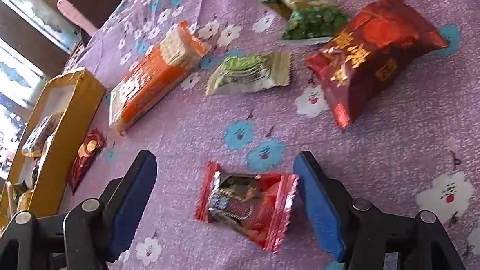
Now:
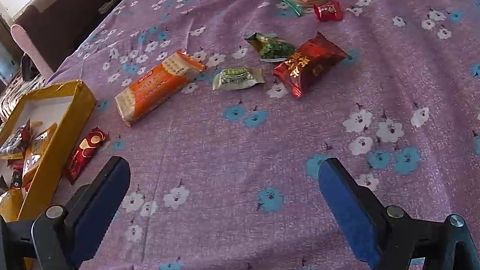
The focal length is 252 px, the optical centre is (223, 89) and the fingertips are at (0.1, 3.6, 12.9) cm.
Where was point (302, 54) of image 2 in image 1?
[355, 38]
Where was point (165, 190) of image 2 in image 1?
[139, 236]
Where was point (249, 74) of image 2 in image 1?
[263, 68]
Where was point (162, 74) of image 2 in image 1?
[157, 62]
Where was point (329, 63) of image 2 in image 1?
[407, 55]
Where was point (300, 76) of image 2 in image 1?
[348, 86]
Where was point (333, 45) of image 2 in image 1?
[415, 16]
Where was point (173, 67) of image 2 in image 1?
[170, 50]
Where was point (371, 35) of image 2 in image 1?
out of view
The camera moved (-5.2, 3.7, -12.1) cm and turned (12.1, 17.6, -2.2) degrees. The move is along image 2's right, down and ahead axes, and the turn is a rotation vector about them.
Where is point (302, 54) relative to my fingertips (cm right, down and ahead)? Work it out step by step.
Same point in image 1: (355, 38)
Lens distortion: noticeable, but triangulation still works here
With the camera's turn undone = (355, 38) rotated by (-12.1, -17.6, 2.2) degrees = (267, 98)
Disparity in y = 98 - 54 = 44 px
Pixels from centre = 98 - 89 = 9 px
Depth = (focal length * move down - pixels from centre * move ahead) / disparity = (252 * 3.7 - 9 * (-12.1)) / 44 = (932.4 - (-108.9)) / 44 = 1041.3 / 44 = 23.7 cm
Right of the camera: about 7.8 cm
Down from the camera: about -3.4 cm
From the fingertips = (right, down, depth) - fingertips = (7.8, -3.4, 23.7) - (0.1, 3.6, 12.9) = (7.7, -7.0, 10.8) cm
Between the fingers? no
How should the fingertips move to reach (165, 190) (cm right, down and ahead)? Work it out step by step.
Same point in image 1: (139, 236)
Lens distortion: too large to triangulate
Depth: about 22.6 cm
Right of the camera: about -5.6 cm
Down from the camera: about 9.8 cm
From the fingertips = (right, down, depth) - fingertips = (-5.6, 9.8, 22.6) - (0.1, 3.6, 12.9) = (-5.7, 6.2, 9.7) cm
Between the fingers? no
